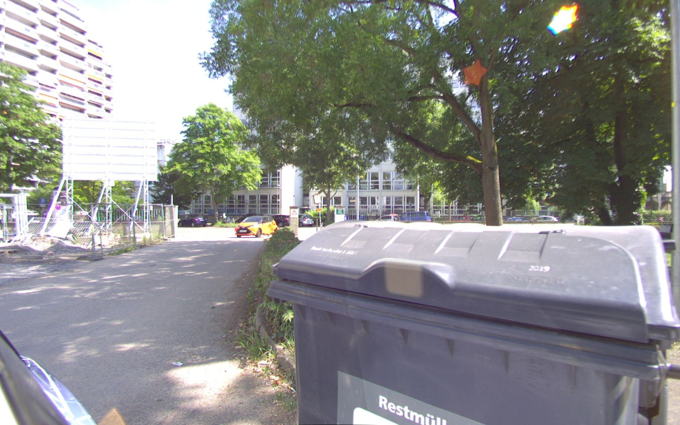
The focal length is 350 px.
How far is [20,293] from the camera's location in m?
7.24

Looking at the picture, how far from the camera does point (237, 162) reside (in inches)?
1615

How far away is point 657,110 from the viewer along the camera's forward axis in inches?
441

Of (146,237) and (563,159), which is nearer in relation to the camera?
(563,159)

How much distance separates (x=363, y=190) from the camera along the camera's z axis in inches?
2191

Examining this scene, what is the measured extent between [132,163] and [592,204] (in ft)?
75.1

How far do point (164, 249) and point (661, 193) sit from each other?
983 inches

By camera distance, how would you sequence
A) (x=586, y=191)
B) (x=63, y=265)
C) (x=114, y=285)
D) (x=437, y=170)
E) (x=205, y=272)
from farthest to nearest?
(x=437, y=170) > (x=586, y=191) > (x=63, y=265) > (x=205, y=272) > (x=114, y=285)

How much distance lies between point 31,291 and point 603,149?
17.4 meters

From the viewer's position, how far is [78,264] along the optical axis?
38.5 ft

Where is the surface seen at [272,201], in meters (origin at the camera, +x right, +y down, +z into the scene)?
(-10.13, -1.55, 58.00)

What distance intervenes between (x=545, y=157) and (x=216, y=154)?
36.8 m

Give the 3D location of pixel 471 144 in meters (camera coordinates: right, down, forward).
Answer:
(6.54, -3.13, 16.95)

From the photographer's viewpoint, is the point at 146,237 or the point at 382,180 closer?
the point at 146,237

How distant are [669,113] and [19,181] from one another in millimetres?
34400

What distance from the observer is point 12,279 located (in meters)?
8.91

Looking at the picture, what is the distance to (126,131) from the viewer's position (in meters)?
20.9

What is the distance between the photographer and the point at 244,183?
43.6 m

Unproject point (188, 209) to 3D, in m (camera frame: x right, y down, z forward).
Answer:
(-19.24, -0.26, 46.43)

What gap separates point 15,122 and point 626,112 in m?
32.8

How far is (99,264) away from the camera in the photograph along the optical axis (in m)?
11.8

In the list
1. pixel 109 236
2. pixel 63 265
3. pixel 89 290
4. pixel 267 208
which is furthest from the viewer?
pixel 267 208
